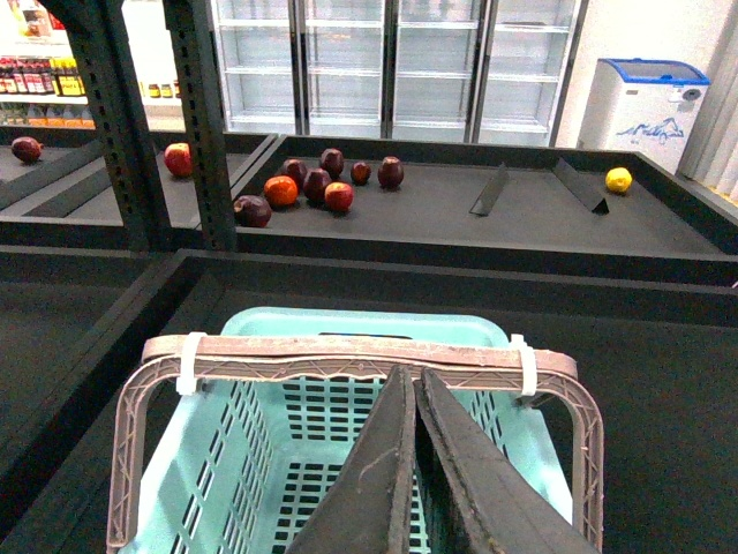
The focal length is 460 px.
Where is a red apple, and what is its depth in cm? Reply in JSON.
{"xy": [339, 193], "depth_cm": 120.2}
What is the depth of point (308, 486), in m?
0.529
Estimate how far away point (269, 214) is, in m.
1.097
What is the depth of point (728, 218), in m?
1.054
